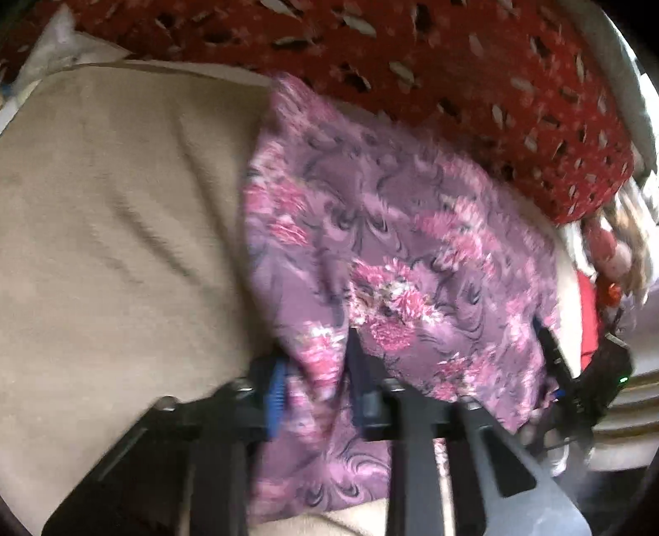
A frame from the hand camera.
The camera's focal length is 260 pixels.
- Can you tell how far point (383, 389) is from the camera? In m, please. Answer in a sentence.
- Looking through the camera, point (383, 389) is about 0.079 metres away.
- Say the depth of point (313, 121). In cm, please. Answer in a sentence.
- Looking through the camera, point (313, 121) is about 16.7 centimetres away.
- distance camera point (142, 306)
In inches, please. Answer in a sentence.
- The estimated depth of point (142, 306) from the camera is 3.9 inches.
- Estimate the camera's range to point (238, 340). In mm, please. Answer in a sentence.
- Seen from the camera, point (238, 340) lies at a depth of 114 millimetres.
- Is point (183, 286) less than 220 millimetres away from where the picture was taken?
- Yes.
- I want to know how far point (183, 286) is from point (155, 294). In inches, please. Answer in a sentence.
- Going straight from point (183, 286) to point (155, 294) covers 0.6 inches.
